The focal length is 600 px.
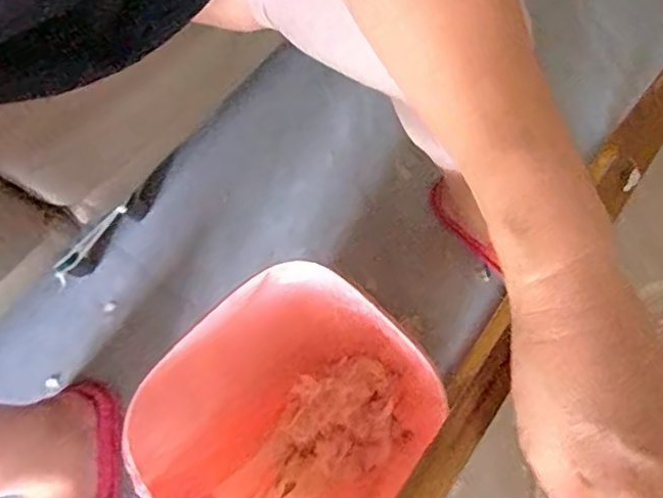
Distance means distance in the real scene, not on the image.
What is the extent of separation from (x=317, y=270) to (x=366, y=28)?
244mm

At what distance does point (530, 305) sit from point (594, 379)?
0.036 metres

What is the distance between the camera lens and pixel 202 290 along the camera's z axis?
0.813 m

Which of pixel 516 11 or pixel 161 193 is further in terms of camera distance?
pixel 161 193

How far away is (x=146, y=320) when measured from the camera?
809mm

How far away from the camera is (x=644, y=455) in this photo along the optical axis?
20.9cm

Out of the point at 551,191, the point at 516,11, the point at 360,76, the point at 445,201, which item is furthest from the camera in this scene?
the point at 445,201

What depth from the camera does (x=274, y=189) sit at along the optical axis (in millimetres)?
816

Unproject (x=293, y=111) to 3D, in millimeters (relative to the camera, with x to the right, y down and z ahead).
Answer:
(-49, -189, 817)

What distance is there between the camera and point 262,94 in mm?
817

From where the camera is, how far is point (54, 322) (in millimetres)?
807

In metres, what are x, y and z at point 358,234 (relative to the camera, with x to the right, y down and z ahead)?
(0.039, -0.022, 0.798)

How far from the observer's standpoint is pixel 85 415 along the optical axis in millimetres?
727

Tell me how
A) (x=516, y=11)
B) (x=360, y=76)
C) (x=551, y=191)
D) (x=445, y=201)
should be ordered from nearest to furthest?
(x=551, y=191) < (x=516, y=11) < (x=360, y=76) < (x=445, y=201)

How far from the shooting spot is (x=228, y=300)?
503 millimetres

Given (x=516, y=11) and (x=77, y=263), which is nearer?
(x=516, y=11)

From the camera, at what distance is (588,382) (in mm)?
221

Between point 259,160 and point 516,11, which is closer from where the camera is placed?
point 516,11

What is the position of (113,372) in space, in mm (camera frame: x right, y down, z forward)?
(-248, 138, 801)

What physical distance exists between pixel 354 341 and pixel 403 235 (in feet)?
0.581

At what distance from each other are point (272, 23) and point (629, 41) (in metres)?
0.659

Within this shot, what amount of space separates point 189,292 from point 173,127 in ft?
0.748

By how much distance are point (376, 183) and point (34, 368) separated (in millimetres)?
449
